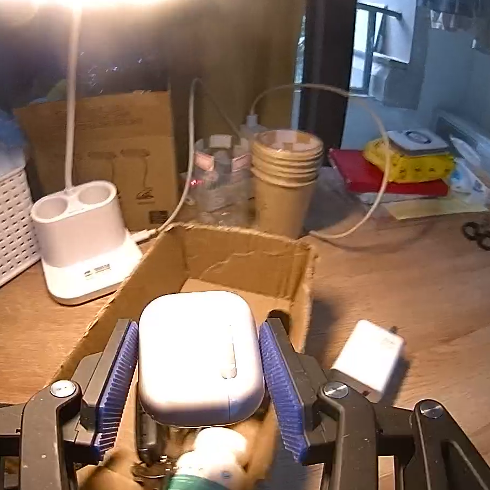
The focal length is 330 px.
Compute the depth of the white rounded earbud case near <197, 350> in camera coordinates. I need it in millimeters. Approximately 108mm.
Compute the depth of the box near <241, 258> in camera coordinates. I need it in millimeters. Approximately 291mm.
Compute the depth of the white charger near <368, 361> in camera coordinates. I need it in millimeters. Approximately 214mm.
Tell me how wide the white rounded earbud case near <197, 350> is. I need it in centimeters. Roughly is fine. Approximately 4cm.
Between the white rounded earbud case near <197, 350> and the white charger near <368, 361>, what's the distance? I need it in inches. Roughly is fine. Approximately 7in.
